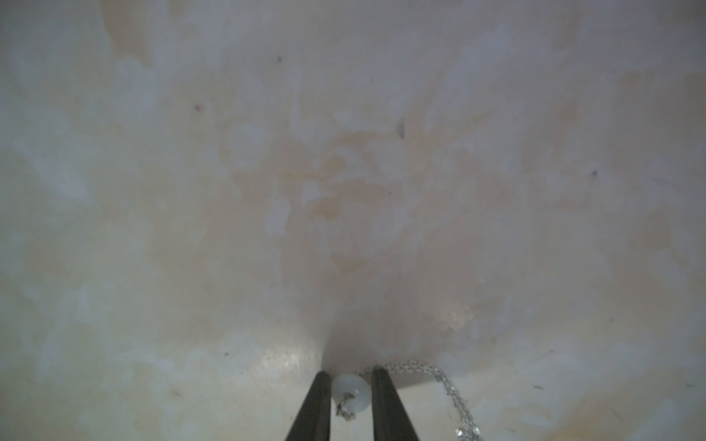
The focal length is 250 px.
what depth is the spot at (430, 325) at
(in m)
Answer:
0.090
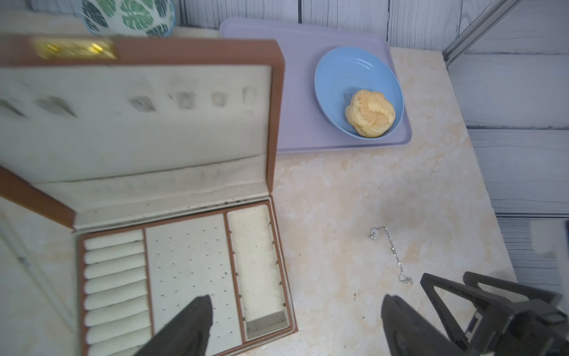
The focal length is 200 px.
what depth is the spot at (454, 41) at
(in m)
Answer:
0.518
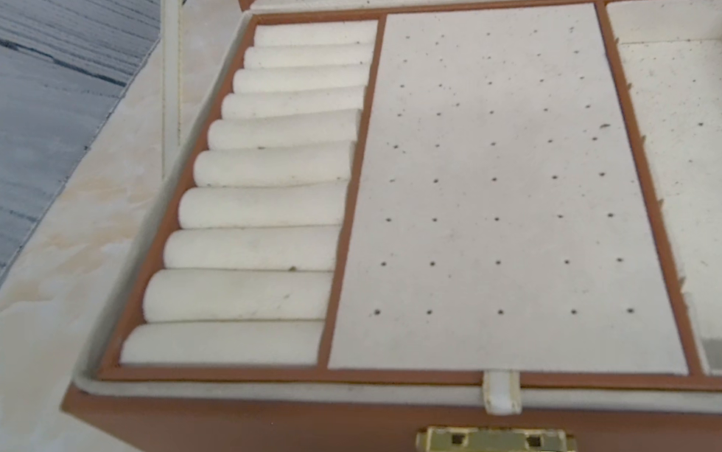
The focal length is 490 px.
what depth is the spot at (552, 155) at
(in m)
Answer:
0.160
